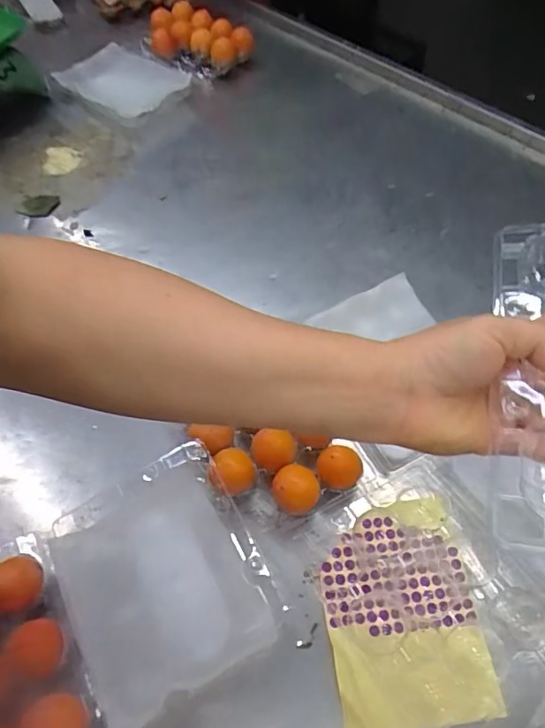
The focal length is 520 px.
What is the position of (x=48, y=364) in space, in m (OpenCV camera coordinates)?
(-0.118, 0.001, 0.283)

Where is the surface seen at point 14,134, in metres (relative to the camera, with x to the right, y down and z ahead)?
(-0.412, -0.365, 0.891)

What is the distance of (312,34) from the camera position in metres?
1.076

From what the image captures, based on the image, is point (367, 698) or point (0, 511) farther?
point (0, 511)

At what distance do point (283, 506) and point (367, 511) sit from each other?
0.257ft

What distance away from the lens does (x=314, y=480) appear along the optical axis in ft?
1.523

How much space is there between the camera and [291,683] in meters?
0.416

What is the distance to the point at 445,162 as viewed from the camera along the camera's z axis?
808mm

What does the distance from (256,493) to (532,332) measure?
0.313 meters

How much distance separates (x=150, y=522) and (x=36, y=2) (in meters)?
1.170

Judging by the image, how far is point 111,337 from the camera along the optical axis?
27.0 cm

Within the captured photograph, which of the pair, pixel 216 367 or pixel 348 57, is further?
pixel 348 57

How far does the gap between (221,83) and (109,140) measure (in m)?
0.240

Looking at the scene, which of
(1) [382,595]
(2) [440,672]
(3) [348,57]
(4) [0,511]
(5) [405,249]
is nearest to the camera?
(2) [440,672]

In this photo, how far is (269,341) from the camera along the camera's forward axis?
0.279 m

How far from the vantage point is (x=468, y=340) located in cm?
26.1

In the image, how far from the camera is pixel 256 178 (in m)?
0.813

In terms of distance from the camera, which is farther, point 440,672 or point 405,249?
point 405,249

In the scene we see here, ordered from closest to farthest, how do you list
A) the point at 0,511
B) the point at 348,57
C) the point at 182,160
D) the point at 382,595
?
the point at 382,595, the point at 0,511, the point at 182,160, the point at 348,57

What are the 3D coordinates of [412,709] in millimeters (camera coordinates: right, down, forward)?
(110, 271, 384)

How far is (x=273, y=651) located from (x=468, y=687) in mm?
160

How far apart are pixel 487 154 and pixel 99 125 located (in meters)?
0.628

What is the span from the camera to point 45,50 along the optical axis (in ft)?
3.196
